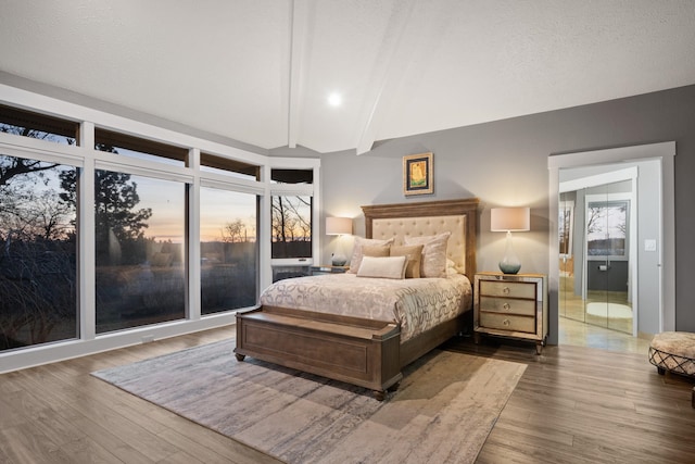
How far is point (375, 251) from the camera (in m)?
4.369
